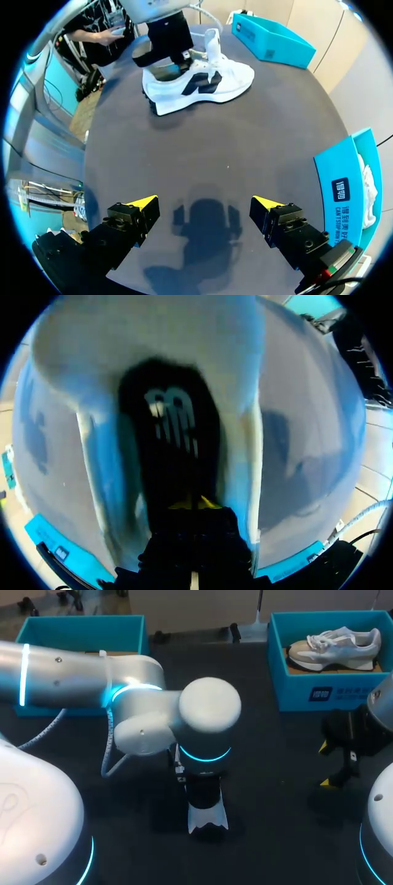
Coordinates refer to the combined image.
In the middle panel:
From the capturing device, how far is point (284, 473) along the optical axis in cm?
13.9

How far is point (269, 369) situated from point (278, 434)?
0.256ft

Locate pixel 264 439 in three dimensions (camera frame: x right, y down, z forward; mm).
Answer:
(76, -6, 129)

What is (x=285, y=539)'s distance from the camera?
0.172m

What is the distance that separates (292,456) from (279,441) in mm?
33

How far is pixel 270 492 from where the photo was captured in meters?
0.142

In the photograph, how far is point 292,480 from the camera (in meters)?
0.142

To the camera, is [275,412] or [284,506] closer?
[275,412]

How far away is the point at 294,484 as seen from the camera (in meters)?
0.143

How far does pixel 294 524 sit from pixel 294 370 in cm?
26.6

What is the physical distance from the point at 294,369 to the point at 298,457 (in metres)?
0.123

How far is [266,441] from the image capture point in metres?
0.130

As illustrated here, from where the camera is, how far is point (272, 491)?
0.142 meters

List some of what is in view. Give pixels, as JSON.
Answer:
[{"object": "dark insole", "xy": [178, 417]}]

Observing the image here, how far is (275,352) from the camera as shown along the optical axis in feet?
0.367

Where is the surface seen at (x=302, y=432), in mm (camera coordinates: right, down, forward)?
(145, -18, 131)

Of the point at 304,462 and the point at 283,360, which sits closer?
the point at 283,360
